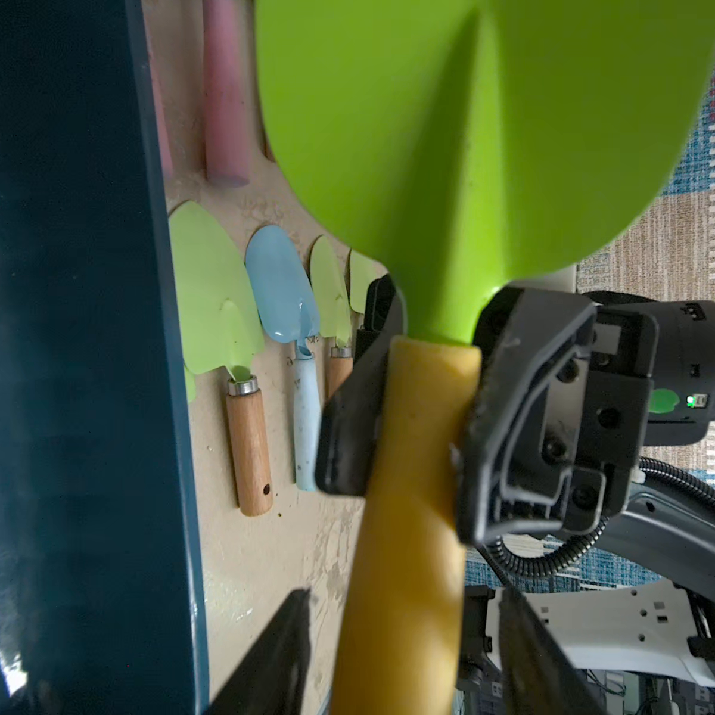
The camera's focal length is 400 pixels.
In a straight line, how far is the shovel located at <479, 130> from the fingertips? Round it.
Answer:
~9 centimetres
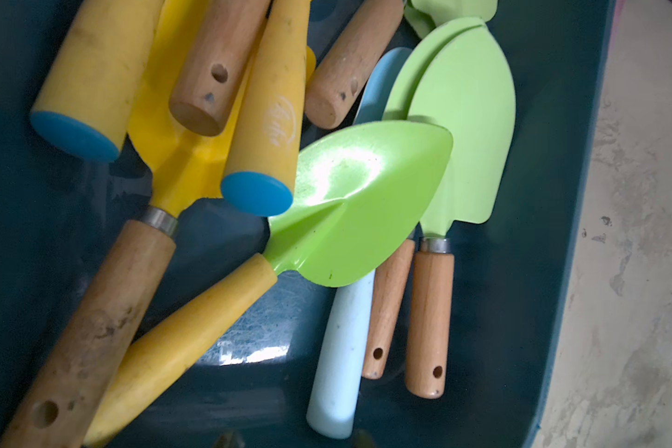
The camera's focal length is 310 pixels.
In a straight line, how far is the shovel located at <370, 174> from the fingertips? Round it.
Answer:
~11 centimetres
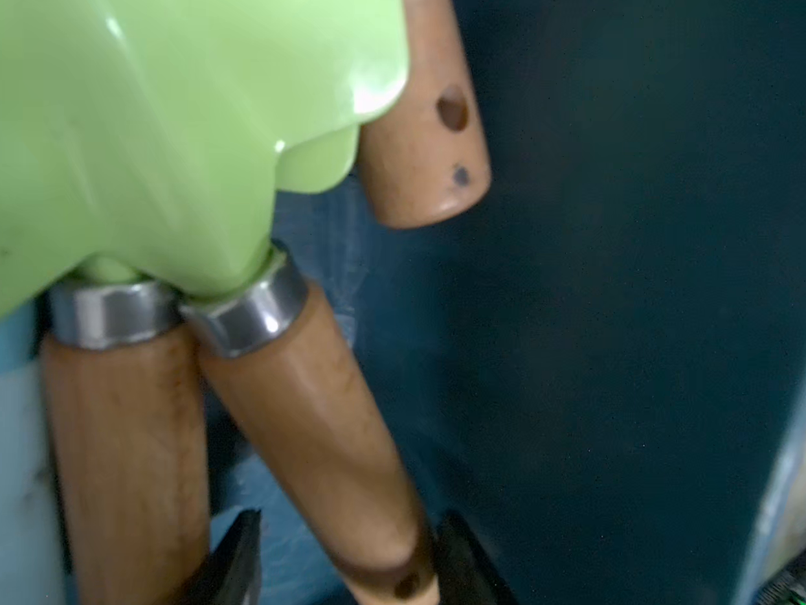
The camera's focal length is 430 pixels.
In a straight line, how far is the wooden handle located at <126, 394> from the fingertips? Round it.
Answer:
~6 centimetres
